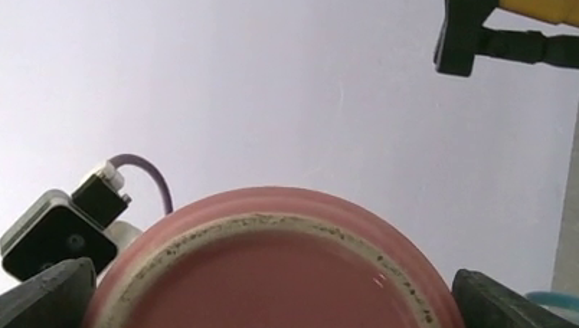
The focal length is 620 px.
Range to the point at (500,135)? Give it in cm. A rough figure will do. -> approximately 85 centimetres
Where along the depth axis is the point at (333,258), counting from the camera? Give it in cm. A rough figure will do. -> approximately 12 centimetres
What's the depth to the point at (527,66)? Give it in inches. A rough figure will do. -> approximately 33 inches
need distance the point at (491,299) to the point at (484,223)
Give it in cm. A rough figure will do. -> approximately 77 centimetres
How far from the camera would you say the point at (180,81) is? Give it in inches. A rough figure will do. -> approximately 35 inches
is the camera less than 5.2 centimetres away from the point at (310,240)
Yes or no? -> no
